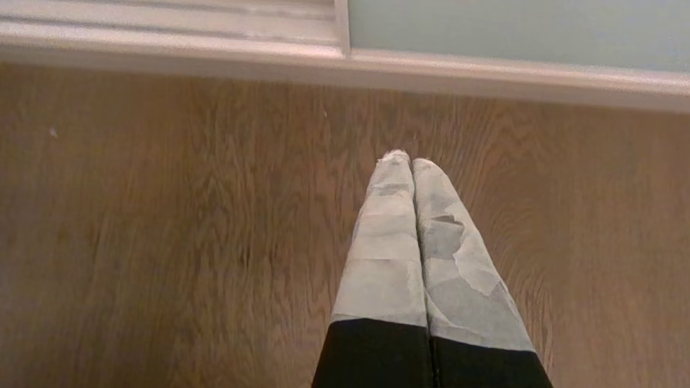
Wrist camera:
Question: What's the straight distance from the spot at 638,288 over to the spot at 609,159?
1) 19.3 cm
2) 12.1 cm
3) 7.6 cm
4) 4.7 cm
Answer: 1

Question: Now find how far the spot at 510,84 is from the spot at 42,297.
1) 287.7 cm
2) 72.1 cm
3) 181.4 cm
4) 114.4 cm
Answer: 2

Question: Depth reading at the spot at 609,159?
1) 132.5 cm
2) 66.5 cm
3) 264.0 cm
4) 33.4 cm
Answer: 2

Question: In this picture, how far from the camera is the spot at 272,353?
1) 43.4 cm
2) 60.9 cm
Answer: 2

